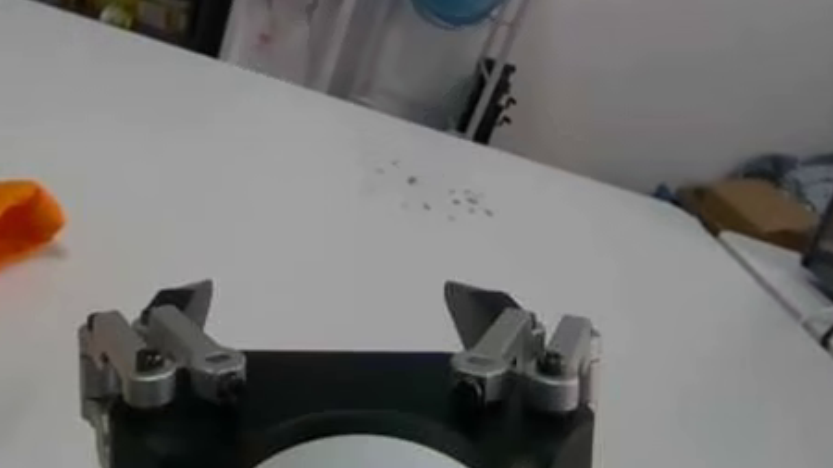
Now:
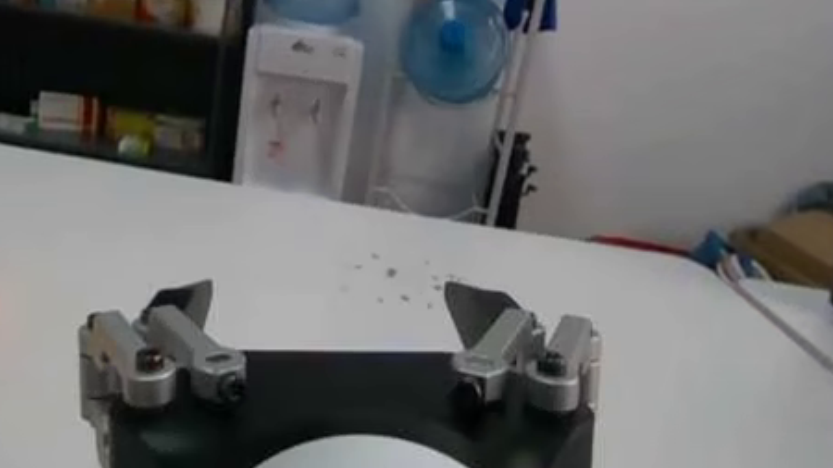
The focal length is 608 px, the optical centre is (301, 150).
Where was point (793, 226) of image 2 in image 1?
[736, 190]
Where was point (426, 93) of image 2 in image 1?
[424, 9]
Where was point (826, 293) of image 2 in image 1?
[797, 254]
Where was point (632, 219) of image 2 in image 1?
[593, 163]
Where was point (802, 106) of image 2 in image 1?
[775, 79]
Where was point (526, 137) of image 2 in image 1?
[511, 69]
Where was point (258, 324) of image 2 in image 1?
[286, 214]
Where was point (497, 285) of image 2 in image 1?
[507, 207]
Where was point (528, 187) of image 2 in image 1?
[503, 118]
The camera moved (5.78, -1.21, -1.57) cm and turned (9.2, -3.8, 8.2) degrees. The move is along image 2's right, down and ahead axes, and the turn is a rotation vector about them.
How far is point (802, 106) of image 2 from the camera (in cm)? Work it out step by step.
In image 1: (775, 79)
Lens distortion: small
Corrected for the turn = (775, 79) rotated by (-9.2, 3.8, -8.2) degrees = (826, 103)
Shift in x = 826 − 802 = 24 px
Pixels from centre = 826 − 301 = 525 px
Depth = (focal length × move right − pixels from centre × move ahead) ÷ shift = (608 × 5.78 − 525 × (-1.57)) ÷ 24 = (3514.24 − (-824.25)) ÷ 24 = 4338.49 ÷ 24 = 180.8 cm
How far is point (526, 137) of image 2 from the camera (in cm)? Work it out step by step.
In image 1: (511, 69)
Lens distortion: small
Corrected for the turn = (511, 69) rotated by (-9.2, 3.8, -8.2) degrees = (547, 134)
Shift in x = 547 − 526 = 21 px
Pixels from centre = 547 − 301 = 246 px
Depth = (focal length × move right − pixels from centre × move ahead) ÷ shift = (608 × 5.78 − 246 × (-1.57)) ÷ 21 = (3514.24 − (-386.22)) ÷ 21 = 3900.46 ÷ 21 = 185.7 cm
